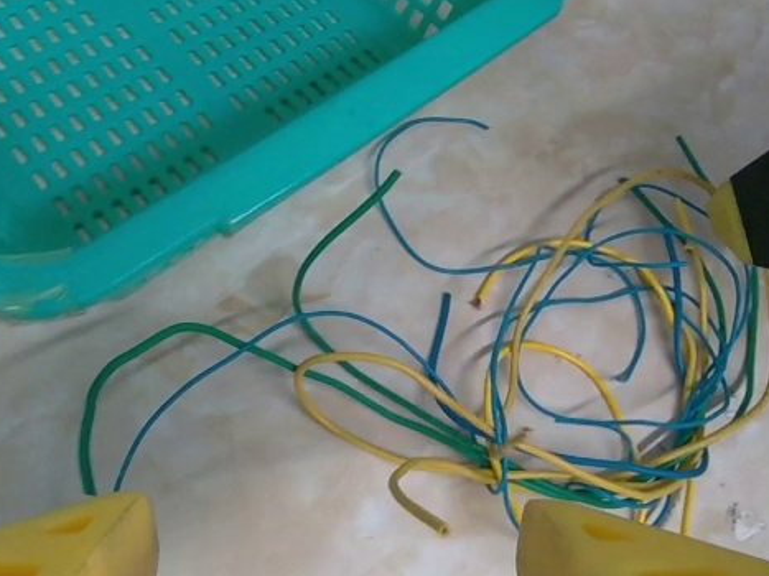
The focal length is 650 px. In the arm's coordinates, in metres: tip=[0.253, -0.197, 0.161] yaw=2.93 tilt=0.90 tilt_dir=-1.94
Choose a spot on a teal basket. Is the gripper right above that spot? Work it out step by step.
Teal basket: at (74, 84)
Where the gripper would land: (254, 561)
Offset right in the picture ~ -0.091 m
Offset up in the picture ~ 0.193 m
Picture right, in the arm's axes = (cos(yaw), sin(yaw)) = (cos(2.93), sin(2.93)) = (-0.978, 0.210)
Picture up, in the arm's axes = (-sin(yaw), cos(yaw)) = (-0.210, -0.978)
Move = offset right * picture right + offset up * picture up = -0.091 * (-0.978, 0.210) + 0.193 * (-0.210, -0.978) = (0.048, -0.208) m
New position = tip + move = (0.253, -0.197) + (0.048, -0.208) = (0.301, -0.405) m
Length of the move = sqrt(0.048**2 + (-0.208)**2) = 0.213 m
Lined up (within 0.02 m)? 0.213 >= 0.02, so no
